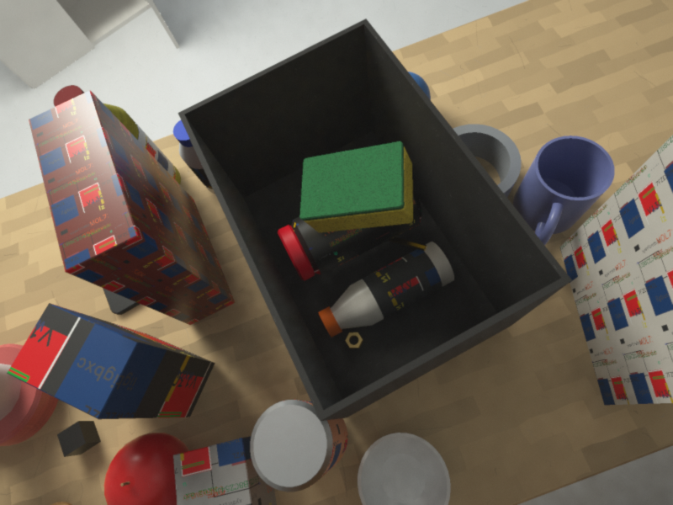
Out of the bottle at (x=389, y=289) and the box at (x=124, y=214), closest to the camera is the box.
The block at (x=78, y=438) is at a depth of 0.449 m.
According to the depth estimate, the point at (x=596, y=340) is 0.419 m from the camera.
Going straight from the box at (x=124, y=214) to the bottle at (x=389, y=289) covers 0.251 m.
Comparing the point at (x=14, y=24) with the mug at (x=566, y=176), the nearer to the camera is the mug at (x=566, y=176).
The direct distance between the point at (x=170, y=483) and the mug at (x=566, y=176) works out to 0.520 m.
